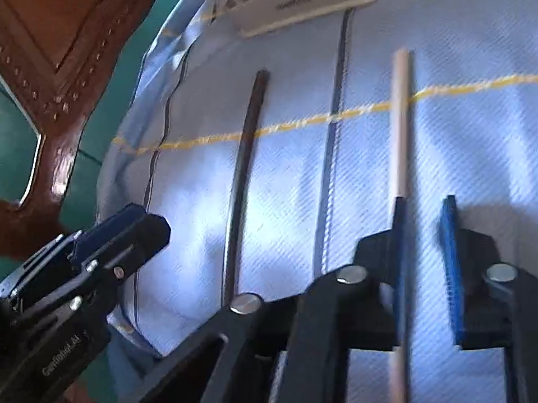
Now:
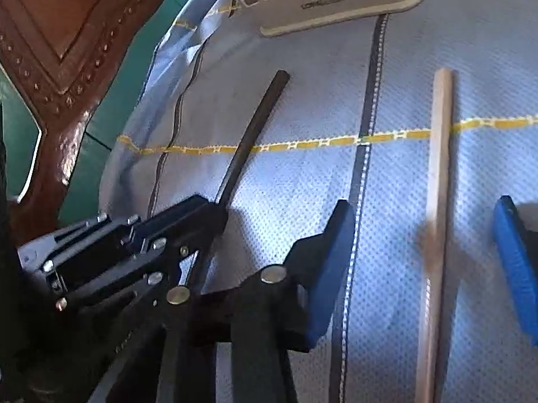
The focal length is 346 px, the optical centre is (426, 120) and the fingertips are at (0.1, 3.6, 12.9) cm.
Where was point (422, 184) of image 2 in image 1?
[386, 148]
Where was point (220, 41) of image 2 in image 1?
[203, 45]
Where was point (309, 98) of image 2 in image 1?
[287, 87]
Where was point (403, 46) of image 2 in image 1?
[367, 36]
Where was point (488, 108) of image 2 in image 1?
[441, 78]
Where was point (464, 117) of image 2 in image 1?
[420, 89]
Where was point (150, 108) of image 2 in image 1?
[140, 112]
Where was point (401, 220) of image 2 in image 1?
[368, 183]
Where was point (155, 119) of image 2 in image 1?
[146, 121]
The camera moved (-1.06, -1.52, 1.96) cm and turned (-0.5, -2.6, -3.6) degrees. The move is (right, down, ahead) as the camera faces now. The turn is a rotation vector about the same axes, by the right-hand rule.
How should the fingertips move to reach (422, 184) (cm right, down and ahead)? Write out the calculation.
Same point in image 1: (386, 148)
Lens distortion: small
Corrected for the turn = (386, 148) rotated by (0.5, 2.6, 3.6) degrees = (400, 143)
Parallax in y = 143 - 184 = -41 px
Pixels from centre = 143 - 120 = 23 px
Depth = (focal length * move down - pixels from centre * move ahead) / parallax = (346 * (-1.52) - 23 * 1.96) / (-41) = (-525.92 - 45.08) / (-41) = -571 / (-41) = 13.9 cm
Right of the camera = (x - centre x) * depth / focal length = (422 - 426) * 13.9 / 346 = -0.2 cm
Down from the camera = (y - centre y) * depth / focal length = (184 - 120) * 13.9 / 346 = 2.6 cm
From the fingertips = (right, down, depth) - fingertips = (-0.2, 2.6, 13.9) - (0.1, 3.6, 12.9) = (-0.3, -1.0, 1.0) cm
Between the fingers? maybe
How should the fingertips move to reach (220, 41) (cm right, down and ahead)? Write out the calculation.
Same point in image 1: (203, 45)
Lens distortion: too large to triangulate
Estimated depth ~ 24.2 cm
Right of the camera ~ -16.9 cm
Down from the camera ~ -6.5 cm
From the fingertips = (right, down, depth) - fingertips = (-16.9, -6.5, 24.2) - (0.1, 3.6, 12.9) = (-17.0, -10.1, 11.3) cm
Between the fingers? no
